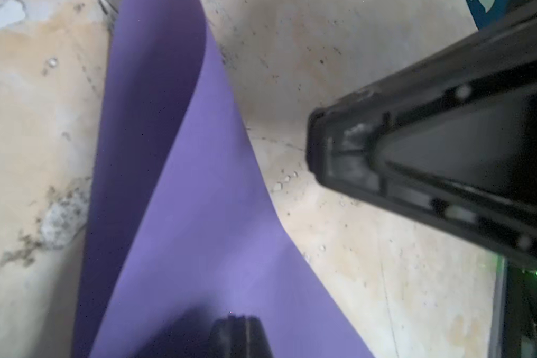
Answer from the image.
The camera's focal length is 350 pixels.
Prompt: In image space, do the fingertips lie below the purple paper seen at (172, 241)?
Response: Yes.

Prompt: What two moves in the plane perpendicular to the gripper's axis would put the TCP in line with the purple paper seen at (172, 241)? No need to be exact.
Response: 19 mm left, 23 mm up.

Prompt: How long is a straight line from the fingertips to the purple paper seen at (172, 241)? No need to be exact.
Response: 31 mm.

